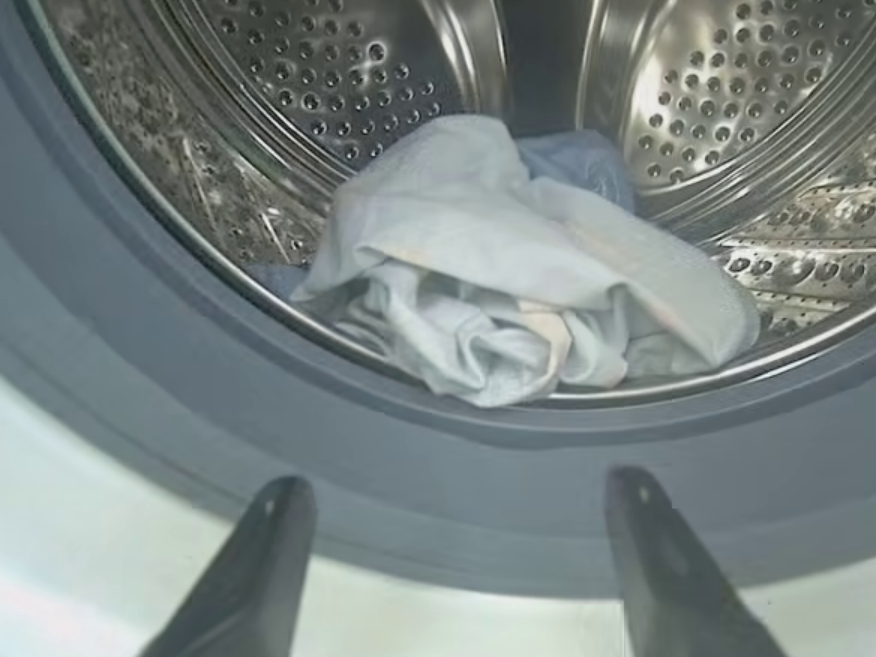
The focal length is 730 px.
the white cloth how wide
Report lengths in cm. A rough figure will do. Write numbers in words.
Fourteen centimetres.

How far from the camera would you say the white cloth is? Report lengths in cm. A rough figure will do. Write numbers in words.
Twenty-five centimetres.

